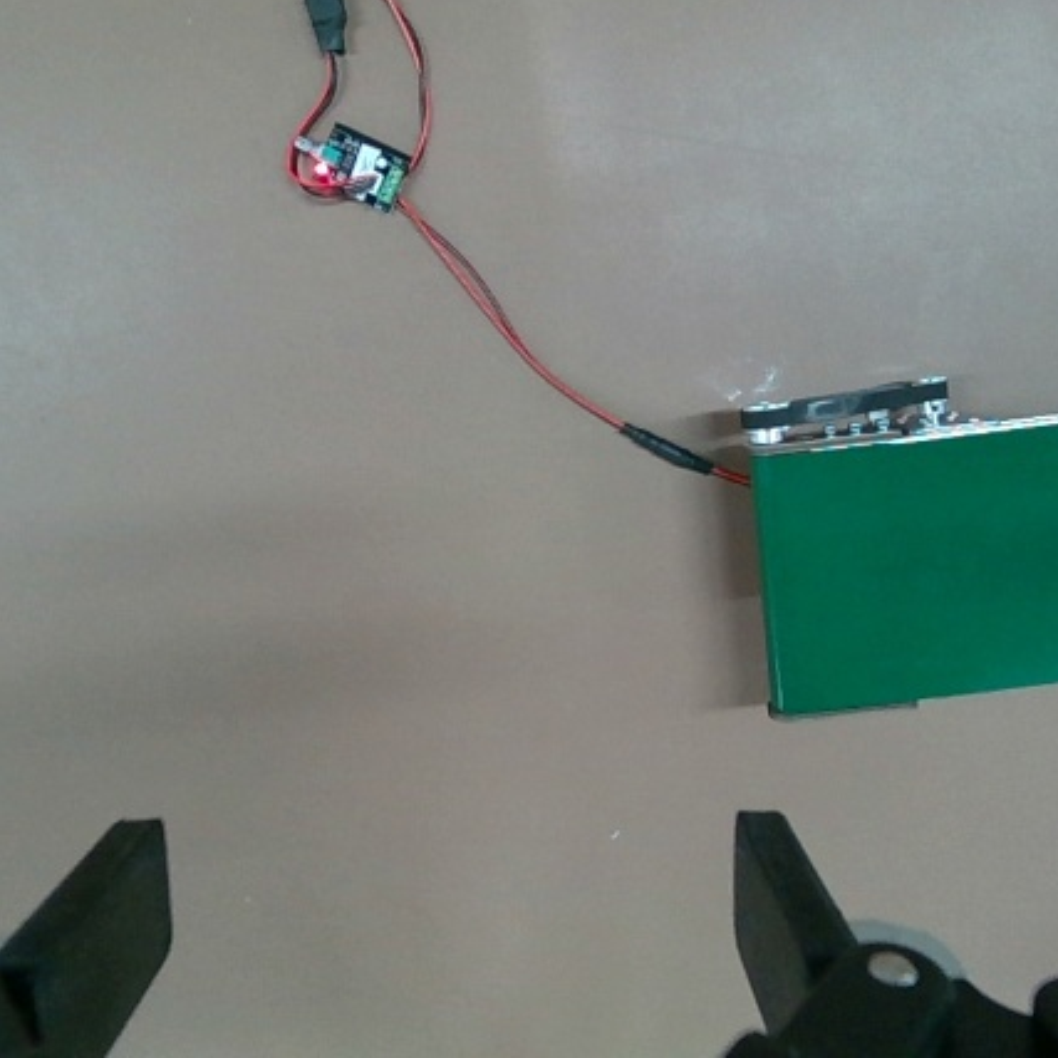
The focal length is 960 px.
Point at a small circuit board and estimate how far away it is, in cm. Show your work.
Position in the image: (358, 159)
Edge pixels: (319, 146), (401, 187)
Size in pixels = √((401 − 319)² + (187 − 146)²) = 92 px
Physical size ≈ 5.3 cm
Distance = focal length × physical size ÷ size in pixels = 960 × 5.3 ÷ 92 = 55.3 cm
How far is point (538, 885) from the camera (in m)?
0.637
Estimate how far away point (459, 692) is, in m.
0.616
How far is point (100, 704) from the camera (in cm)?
62.1
